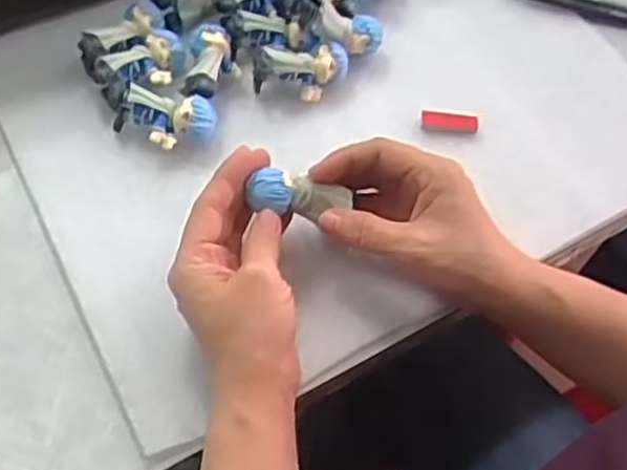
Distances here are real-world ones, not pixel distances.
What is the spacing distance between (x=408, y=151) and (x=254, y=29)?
16.1cm

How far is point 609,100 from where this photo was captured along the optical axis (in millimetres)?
550

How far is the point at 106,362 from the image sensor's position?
40.4cm

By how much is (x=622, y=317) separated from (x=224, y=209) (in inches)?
8.88

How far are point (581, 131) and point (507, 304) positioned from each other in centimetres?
17.9

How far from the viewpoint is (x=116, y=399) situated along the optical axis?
0.398m

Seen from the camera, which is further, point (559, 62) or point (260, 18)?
point (559, 62)

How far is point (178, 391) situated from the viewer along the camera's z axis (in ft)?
1.305

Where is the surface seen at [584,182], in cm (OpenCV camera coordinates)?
(17.5, -3.4, 49.3)

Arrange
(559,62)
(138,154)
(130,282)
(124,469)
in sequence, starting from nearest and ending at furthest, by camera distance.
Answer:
(124,469) < (130,282) < (138,154) < (559,62)

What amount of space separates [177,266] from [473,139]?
0.230m

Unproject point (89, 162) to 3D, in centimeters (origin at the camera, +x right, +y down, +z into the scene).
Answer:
(-13.9, -4.5, 46.8)

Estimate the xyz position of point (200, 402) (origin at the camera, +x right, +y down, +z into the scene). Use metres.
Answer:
(-0.059, 0.088, 0.398)

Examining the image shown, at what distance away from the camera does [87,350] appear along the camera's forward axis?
1.355ft

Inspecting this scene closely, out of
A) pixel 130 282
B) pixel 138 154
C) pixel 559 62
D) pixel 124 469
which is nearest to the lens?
pixel 124 469

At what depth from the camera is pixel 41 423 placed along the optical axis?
1.288 ft

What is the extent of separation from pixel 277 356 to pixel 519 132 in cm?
24.7

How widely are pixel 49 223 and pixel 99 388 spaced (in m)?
0.105

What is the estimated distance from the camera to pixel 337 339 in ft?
1.401

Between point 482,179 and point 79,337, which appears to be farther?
point 482,179

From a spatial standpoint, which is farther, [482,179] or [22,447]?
[482,179]

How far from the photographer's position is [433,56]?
54.5 cm

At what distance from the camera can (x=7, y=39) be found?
519 mm
